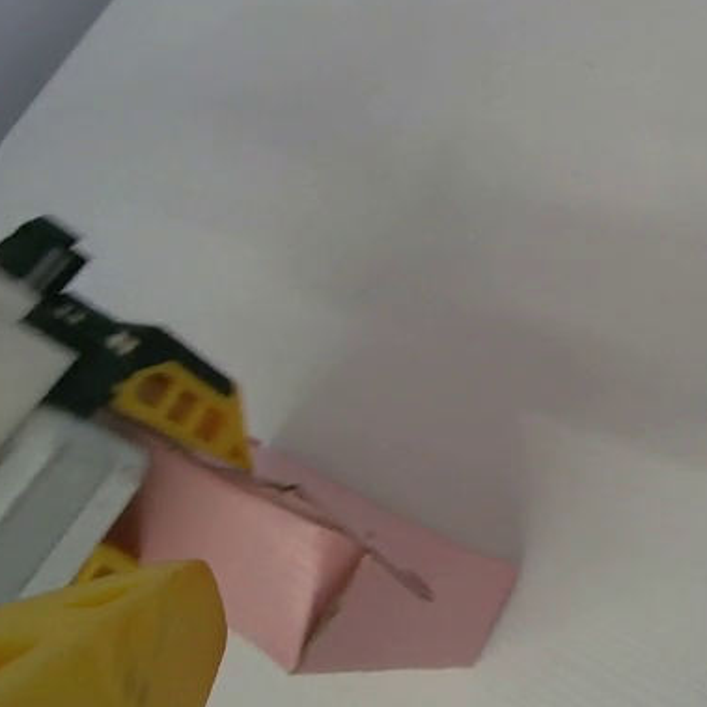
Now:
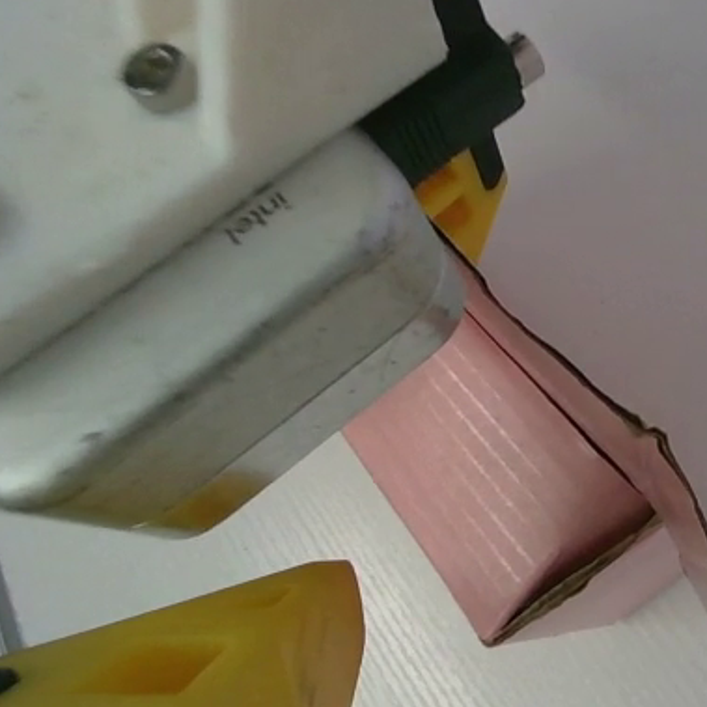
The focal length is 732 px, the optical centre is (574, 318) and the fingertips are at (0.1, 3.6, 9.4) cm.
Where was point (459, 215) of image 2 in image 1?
[219, 420]
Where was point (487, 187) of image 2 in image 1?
[225, 394]
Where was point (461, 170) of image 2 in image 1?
[192, 390]
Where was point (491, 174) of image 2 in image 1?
[222, 385]
